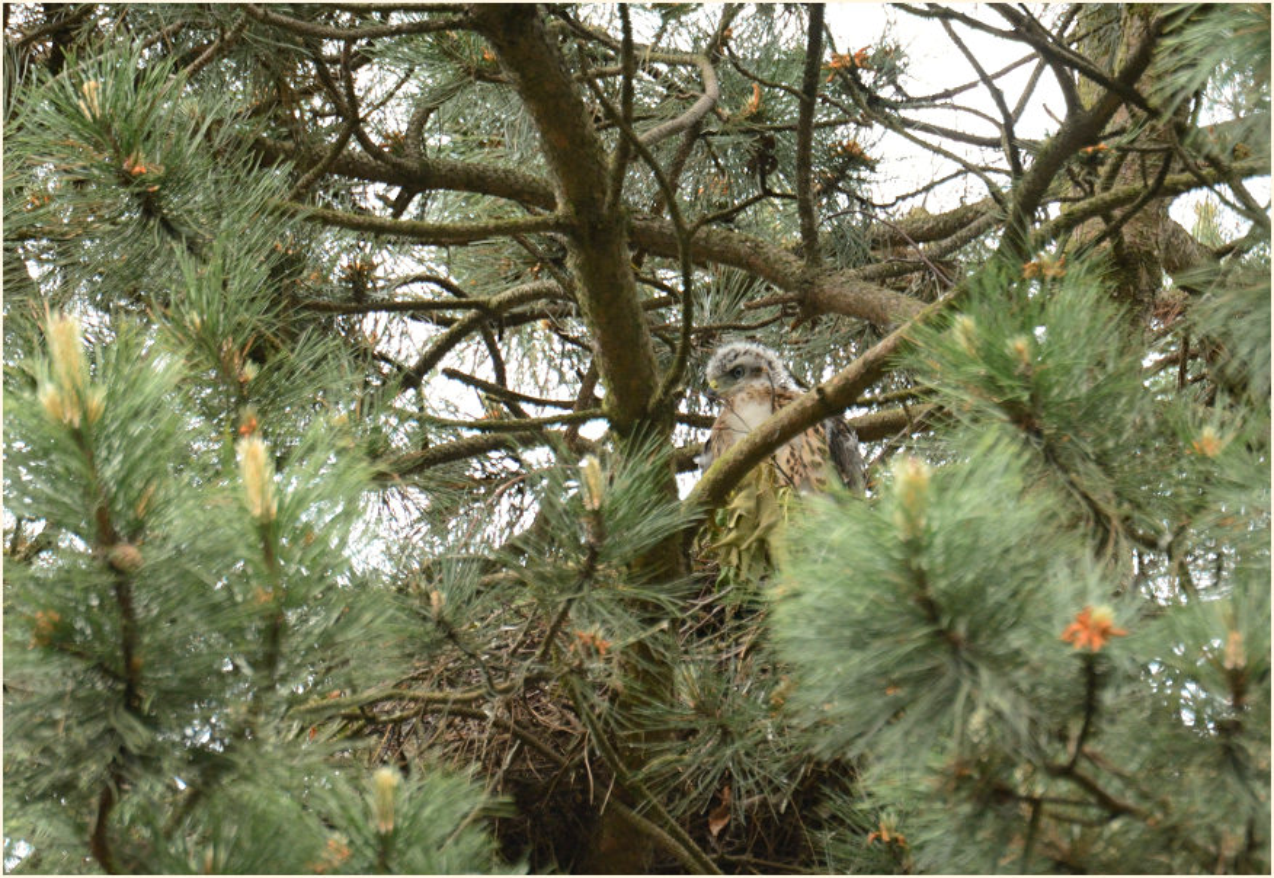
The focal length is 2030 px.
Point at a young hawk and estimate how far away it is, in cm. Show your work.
Pixel: (765, 396)
Opposite edges: (708, 361), (861, 492)
Apparent size = √((861 - 708)² + (492 - 361)²) = 201 px
Actual size ≈ 17.0 cm
Depth = focal length × actual size / apparent size = 2030 × 17.0 / 201 = 171.7 cm
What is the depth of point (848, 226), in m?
1.75
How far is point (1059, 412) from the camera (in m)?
1.10
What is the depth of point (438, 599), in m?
1.23
